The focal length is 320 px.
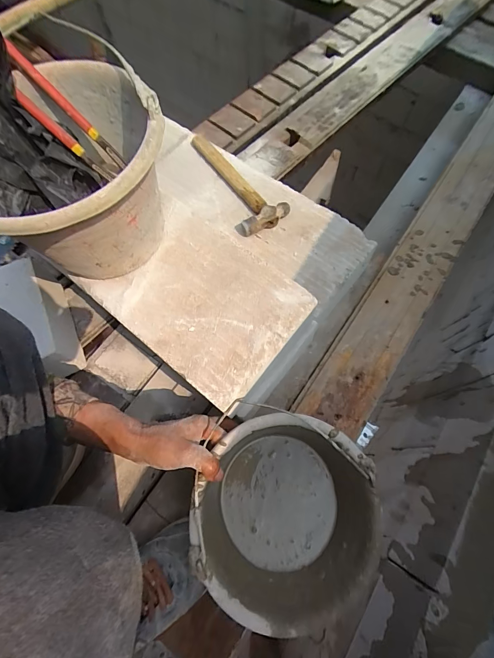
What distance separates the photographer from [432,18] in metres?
1.01

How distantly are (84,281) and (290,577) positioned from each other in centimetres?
49.8

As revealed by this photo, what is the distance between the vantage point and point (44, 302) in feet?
1.90

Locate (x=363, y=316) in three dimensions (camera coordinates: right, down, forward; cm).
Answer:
(24.3, -2.5, 65.8)

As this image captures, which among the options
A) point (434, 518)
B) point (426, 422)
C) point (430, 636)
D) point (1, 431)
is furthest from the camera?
point (426, 422)

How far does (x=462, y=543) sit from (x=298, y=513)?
0.30m

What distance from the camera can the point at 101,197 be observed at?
302mm

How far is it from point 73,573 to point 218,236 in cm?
41.4

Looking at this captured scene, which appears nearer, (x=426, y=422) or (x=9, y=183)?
(x=9, y=183)

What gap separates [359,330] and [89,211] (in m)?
0.52

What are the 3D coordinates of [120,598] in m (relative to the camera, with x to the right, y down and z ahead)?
(-0.072, 0.155, 0.187)

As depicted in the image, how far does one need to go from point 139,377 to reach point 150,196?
1.158 ft

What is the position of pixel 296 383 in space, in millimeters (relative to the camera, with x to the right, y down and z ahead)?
(94, 103, 602)

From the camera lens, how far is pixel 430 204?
2.523 feet

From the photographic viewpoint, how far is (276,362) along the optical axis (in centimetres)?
49.1

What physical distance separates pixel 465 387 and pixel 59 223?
35.48 inches

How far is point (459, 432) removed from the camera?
0.69 m

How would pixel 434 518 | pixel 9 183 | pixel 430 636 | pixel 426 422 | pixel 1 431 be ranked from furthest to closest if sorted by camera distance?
pixel 426 422, pixel 434 518, pixel 430 636, pixel 9 183, pixel 1 431

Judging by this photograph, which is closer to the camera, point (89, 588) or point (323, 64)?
point (89, 588)

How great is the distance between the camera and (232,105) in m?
0.92

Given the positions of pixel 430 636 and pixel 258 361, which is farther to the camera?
pixel 430 636

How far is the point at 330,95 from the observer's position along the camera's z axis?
91.5 centimetres

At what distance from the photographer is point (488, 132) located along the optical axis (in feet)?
2.81
